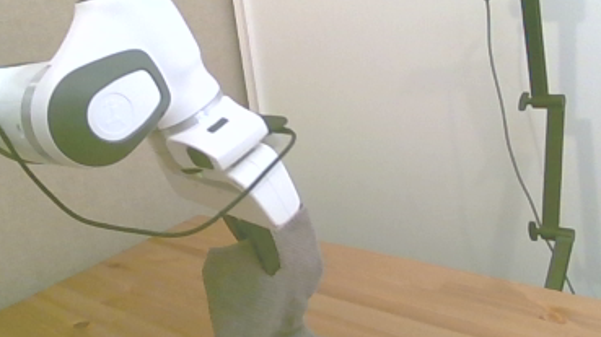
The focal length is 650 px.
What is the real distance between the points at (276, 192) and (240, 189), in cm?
4.1
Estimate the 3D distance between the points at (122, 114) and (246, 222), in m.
0.20
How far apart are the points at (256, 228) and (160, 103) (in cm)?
19.6
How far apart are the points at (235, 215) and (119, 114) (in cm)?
20.1
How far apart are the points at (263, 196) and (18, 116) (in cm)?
22.0
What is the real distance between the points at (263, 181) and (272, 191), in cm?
1.4
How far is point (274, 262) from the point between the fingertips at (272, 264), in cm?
1.0
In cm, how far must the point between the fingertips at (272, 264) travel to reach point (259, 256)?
2.8
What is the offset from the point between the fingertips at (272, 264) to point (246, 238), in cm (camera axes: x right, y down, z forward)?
-2.7, -3.3, -2.7
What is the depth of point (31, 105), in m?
0.53
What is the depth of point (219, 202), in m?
0.67
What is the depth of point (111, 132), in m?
0.53
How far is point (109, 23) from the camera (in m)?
0.54
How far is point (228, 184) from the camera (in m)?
0.63
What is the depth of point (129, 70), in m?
0.53
